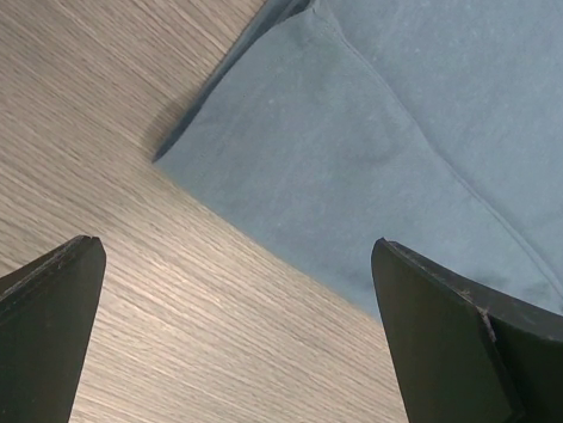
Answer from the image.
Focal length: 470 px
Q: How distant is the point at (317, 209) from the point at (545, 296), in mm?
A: 225 millimeters.
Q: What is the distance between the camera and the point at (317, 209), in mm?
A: 283 millimeters.
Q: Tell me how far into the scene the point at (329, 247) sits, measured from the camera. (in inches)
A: 11.5 inches.
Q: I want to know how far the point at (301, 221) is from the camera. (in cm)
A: 28.0 centimeters.
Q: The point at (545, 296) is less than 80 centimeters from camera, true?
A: Yep.
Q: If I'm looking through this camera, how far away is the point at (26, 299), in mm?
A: 94 millimeters.
